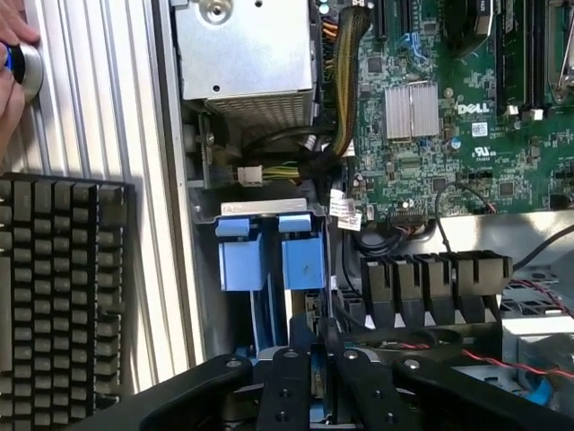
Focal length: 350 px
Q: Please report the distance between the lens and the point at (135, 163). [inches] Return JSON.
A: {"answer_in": 13.7}
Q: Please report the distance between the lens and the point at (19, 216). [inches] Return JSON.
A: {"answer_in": 12.7}
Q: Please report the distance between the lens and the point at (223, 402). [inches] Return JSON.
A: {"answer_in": 3.8}
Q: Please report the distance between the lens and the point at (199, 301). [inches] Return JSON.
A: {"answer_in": 7.1}
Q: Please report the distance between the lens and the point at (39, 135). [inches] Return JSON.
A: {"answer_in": 13.7}
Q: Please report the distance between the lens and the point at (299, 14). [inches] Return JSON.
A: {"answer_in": 6.4}
